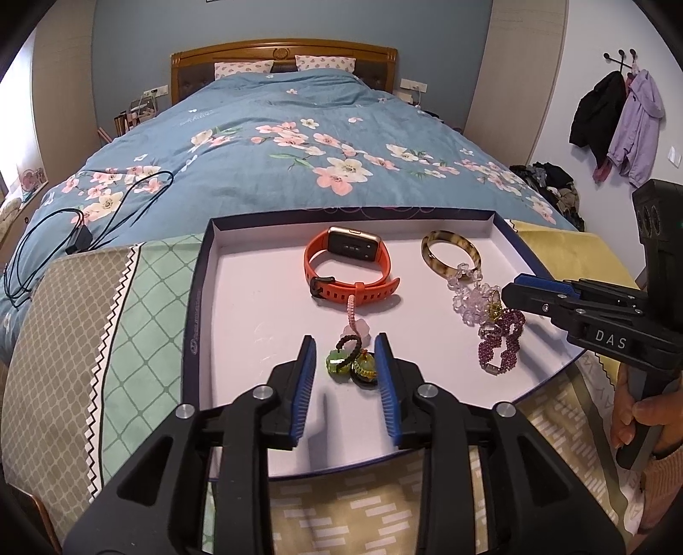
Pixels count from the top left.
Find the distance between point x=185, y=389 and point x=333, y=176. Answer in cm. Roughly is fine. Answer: 41
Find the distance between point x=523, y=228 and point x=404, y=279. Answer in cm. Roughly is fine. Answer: 22
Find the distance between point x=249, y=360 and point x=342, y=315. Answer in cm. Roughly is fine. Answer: 7
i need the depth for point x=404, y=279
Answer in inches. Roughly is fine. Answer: 8
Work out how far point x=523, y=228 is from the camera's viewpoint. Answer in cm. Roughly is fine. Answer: 29
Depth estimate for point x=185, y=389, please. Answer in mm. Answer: 102
